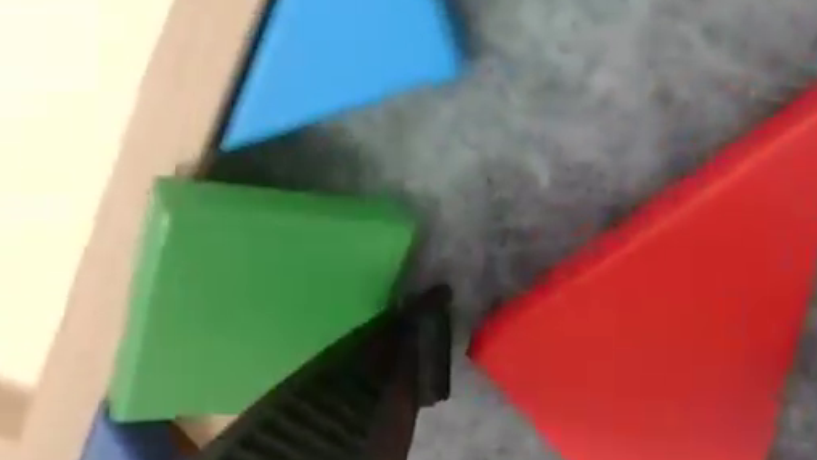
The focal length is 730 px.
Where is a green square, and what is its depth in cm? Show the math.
Position in the image: (253, 275)
Opposite edges: (131, 297), (364, 322)
Span in the image = √((364 − 131)² + (322 − 297)²) = 234 px
Real span ≈ 3.3 cm
Distance = focal length × real span ÷ span in the image = 730 × 3.3 ÷ 234 = 10.3 cm
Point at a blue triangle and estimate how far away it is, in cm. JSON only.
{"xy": [357, 32], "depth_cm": 9.5}
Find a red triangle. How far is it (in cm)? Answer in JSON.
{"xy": [647, 356], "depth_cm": 11.6}
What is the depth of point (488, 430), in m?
0.130
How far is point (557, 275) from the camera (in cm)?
11.4
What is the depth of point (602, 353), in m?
0.115
